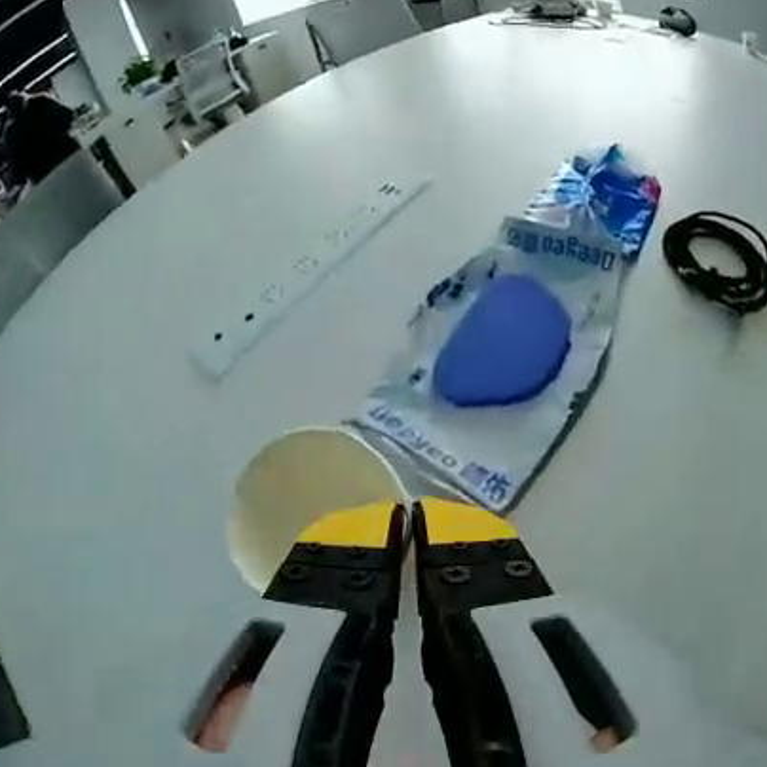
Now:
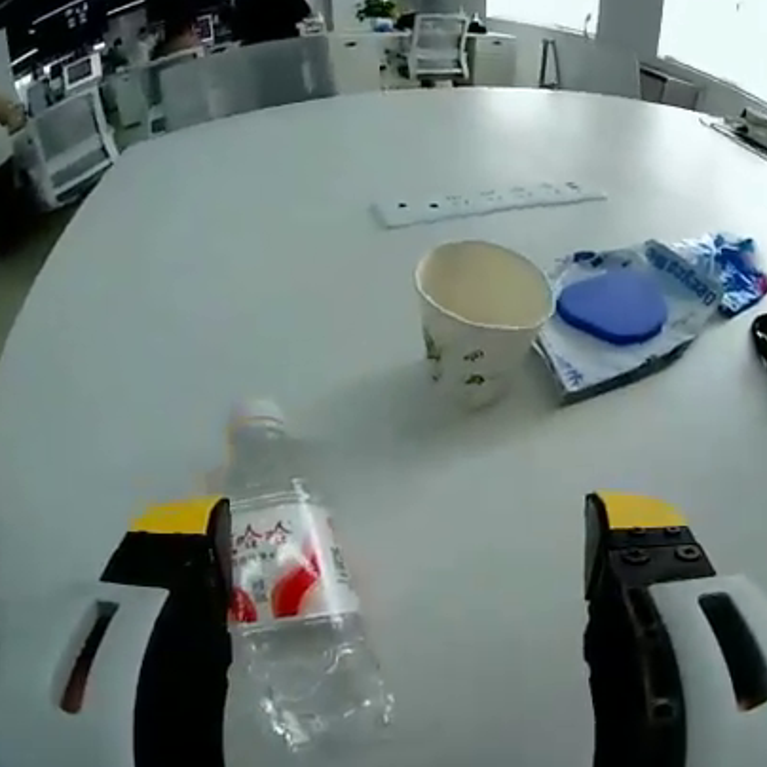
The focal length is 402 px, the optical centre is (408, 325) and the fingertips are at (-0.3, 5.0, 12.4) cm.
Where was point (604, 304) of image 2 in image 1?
[493, 353]
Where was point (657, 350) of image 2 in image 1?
[579, 381]
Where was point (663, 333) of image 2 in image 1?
[574, 345]
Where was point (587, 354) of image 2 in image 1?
[500, 438]
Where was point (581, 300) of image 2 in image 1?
[465, 364]
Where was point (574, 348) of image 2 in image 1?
[482, 439]
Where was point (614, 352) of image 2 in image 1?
[530, 412]
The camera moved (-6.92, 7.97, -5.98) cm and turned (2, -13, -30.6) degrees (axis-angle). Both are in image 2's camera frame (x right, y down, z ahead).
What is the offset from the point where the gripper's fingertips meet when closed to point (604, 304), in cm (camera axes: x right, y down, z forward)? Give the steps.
In image 1: (493, 353)
Lens distortion: large, but it has little effect on this depth
Without the rotation = (493, 353) rotated by (-2, 13, 30.6) degrees = (558, 437)
Disparity in y = 437 - 304 = 133 px
Pixels from centre = 437 - 325 = 112 px
Depth = (focal length · move down - pixels from centre · move ahead) / disparity = (402 · 7.97 - 112 · (-5.98)) / 133 = (3203.94 - (-669.76)) / 133 = 3873.7 / 133 = 29.1 cm
Right of the camera ≈ 15.5 cm
Down from the camera ≈ -1.6 cm
From the fingertips = (right, down, depth) - fingertips = (15.5, -1.6, 29.1) - (-0.3, 5.0, 12.4) = (15.8, -6.6, 16.7) cm
Is that point where the fingertips would close? no
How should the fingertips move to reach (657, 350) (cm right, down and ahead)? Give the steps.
In image 1: (579, 381)
Lens distortion: large, but it has little effect on this depth
Without the rotation = (579, 381) rotated by (-2, 13, 30.6) degrees = (631, 518)
Disparity in y = 518 - 350 = 168 px
Pixels from centre = 518 - 325 = 193 px
Depth = (focal length · move down - pixels from centre · move ahead) / disparity = (402 · 7.97 - 193 · (-5.98)) / 168 = (3203.94 - (-1154.14)) / 168 = 4358.08 / 168 = 25.9 cm
Right of the camera ≈ 18.7 cm
Down from the camera ≈ 1.9 cm
From the fingertips = (right, down, depth) - fingertips = (18.7, 1.9, 25.9) - (-0.3, 5.0, 12.4) = (19.0, -3.1, 13.5) cm
Is that point where the fingertips would close? no
